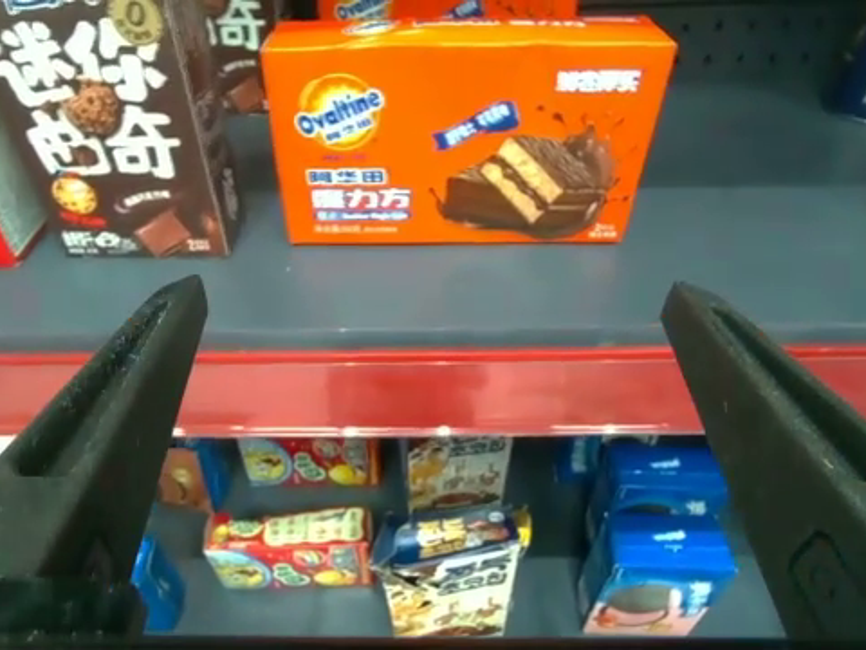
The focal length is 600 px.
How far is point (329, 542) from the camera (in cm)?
52.6
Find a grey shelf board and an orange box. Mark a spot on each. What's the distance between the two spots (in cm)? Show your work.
Grey shelf board: at (798, 213), depth: about 33.2 cm
Orange box: at (462, 127), depth: about 26.7 cm
Difference in the image plane: about 19.8 cm
Depth difference = 33.2 - 26.7 = 6.5 cm
Total distance = sqrt(difference in the image plane^2 + depth difference^2) = sqrt(19.8^2 + 6.5^2) = 20.8 cm
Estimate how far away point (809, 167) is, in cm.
37.0
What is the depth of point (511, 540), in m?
0.46
